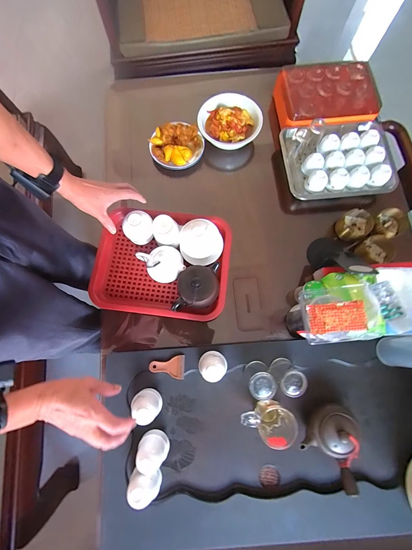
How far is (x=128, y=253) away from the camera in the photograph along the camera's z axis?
0.620 m

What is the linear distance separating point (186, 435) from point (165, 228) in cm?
45.0

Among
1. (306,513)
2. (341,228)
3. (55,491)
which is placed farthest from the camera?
(55,491)

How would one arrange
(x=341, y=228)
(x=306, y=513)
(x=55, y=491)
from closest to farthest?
(x=306, y=513) < (x=341, y=228) < (x=55, y=491)

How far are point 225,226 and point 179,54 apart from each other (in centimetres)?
81.3

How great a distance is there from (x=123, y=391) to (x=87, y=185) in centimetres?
44.1

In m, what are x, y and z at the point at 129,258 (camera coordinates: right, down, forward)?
(-0.197, -0.042, 0.616)

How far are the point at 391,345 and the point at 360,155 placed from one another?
0.480 meters

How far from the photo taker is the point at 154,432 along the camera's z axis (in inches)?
19.07

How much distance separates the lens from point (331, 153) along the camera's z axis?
0.644 meters

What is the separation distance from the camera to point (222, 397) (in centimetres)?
51.8

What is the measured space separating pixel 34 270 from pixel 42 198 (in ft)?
0.493

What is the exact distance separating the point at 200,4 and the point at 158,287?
45.89 inches

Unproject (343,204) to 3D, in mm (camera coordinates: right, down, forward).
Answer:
(404, -209, 704)

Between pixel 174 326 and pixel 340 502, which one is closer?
pixel 340 502

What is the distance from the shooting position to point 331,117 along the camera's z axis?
0.668m

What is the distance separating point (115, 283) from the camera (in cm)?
60.0

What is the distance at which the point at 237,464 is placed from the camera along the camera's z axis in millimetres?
490

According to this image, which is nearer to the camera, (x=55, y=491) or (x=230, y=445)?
(x=230, y=445)

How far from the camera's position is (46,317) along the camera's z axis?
529 millimetres

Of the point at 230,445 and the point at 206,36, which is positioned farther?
the point at 206,36

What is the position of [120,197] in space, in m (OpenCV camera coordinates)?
(-0.187, -0.170, 0.525)

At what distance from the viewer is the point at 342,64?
2.288 ft
